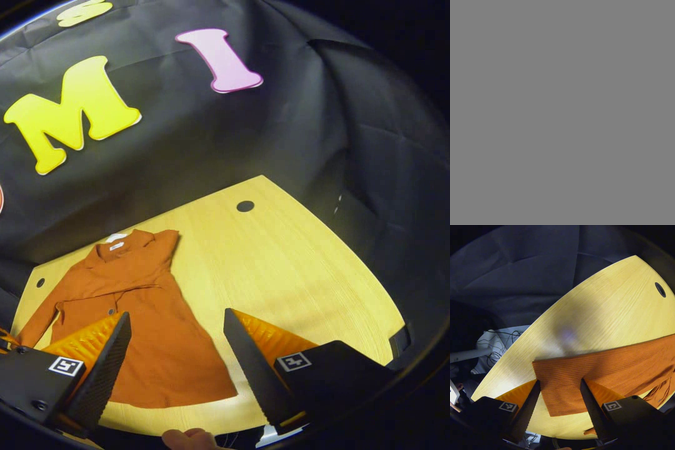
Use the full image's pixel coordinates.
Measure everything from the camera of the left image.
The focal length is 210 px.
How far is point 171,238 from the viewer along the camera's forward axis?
0.557 metres

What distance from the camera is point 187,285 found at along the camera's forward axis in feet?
1.454

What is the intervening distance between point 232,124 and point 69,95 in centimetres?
48.2

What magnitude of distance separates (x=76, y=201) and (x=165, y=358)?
22.23 inches

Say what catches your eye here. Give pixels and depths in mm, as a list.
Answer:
- orange garment (151, 338): 321 mm

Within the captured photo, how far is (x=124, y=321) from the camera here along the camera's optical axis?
4.32 inches

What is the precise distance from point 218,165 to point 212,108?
0.216 meters

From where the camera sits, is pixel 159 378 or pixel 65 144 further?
pixel 65 144

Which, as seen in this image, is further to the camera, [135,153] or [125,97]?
[135,153]

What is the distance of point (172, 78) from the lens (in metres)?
0.389

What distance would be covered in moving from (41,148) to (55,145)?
0.168 feet

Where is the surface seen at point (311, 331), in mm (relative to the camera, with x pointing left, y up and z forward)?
(-168, -205, 285)

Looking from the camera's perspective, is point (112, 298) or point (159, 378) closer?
point (159, 378)

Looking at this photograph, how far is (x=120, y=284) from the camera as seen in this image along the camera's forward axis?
17.63 inches

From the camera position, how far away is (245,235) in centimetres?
52.7

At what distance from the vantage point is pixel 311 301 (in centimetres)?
33.5

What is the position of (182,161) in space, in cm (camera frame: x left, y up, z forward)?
(12.1, 22.2, 58.1)

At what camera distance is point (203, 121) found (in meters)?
0.510
